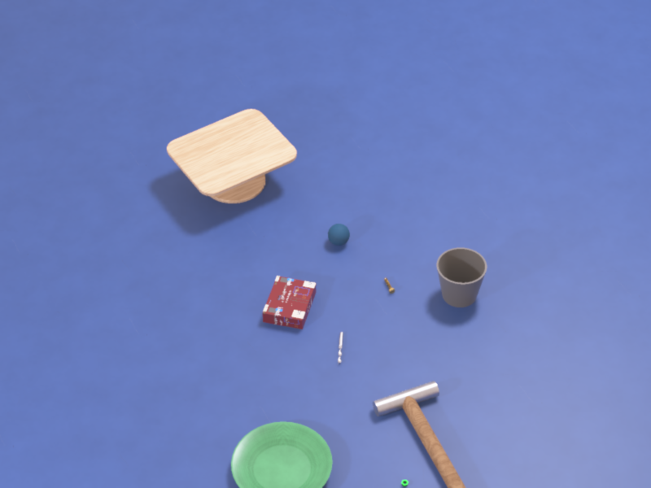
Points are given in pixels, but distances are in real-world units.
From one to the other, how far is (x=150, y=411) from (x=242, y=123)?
0.648m

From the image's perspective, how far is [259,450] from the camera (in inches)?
92.06

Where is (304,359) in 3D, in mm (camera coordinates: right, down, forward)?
(-36, 198, 2479)

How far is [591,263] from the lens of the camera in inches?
103.38

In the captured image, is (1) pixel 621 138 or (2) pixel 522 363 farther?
(1) pixel 621 138

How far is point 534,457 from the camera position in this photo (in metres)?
2.329

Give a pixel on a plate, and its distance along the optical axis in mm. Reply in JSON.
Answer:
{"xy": [281, 458], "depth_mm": 2330}

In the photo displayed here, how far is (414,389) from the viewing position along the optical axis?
239.5 cm

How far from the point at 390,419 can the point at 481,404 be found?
15.5 centimetres

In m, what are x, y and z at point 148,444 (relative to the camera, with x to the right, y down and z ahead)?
(-0.289, 0.328, 2.359)

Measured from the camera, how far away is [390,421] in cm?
238.3

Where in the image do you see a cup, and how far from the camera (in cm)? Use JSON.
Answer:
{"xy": [460, 276], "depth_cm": 258.6}

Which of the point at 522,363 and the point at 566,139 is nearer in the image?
the point at 522,363

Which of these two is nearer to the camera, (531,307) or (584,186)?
(531,307)

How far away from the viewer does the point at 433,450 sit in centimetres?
231.2

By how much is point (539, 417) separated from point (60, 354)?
32.52 inches

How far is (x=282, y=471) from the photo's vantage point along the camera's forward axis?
91.05 inches

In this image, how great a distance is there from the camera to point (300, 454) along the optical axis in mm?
2335

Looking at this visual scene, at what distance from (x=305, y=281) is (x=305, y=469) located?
15.36 inches
